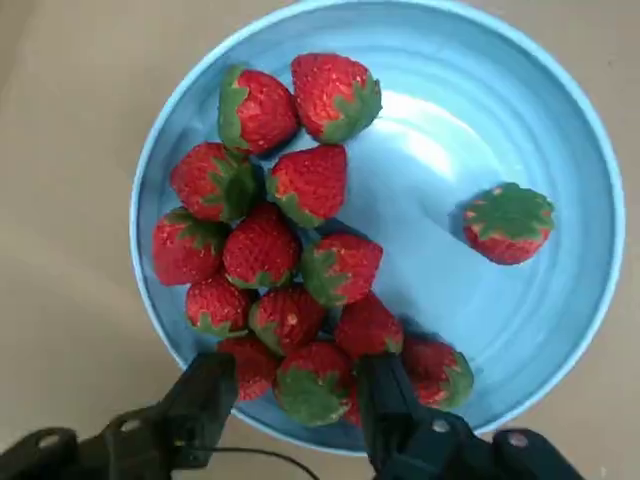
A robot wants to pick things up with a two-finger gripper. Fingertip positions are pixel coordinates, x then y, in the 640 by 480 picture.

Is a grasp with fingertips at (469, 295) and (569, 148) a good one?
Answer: No

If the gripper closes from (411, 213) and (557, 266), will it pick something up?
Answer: Yes

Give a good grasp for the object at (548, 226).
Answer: [[453, 264], [547, 161]]

